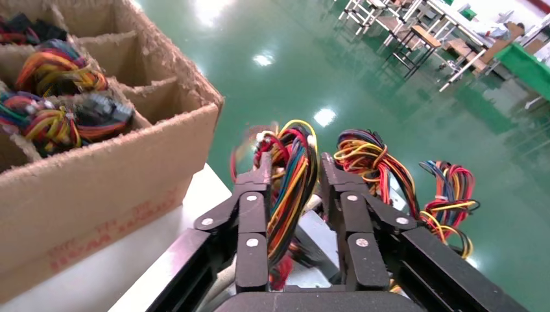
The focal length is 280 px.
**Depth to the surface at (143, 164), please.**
1.1 ft

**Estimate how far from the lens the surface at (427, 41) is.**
12.1 ft

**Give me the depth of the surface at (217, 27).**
8.2 ft

